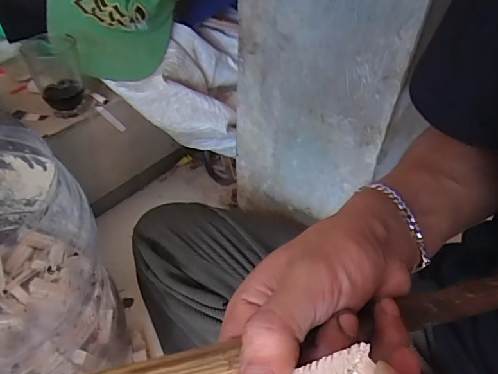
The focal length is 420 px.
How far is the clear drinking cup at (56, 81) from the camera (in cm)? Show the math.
Endpoints: (39, 36), (77, 115)
Real span ≈ 12.5 cm
Apparent span = √((77 − 39)² + (115 − 36)²) = 88 px
Distance = focal length × real span ÷ apparent span = 420 × 12.5 ÷ 88 = 59.7 cm
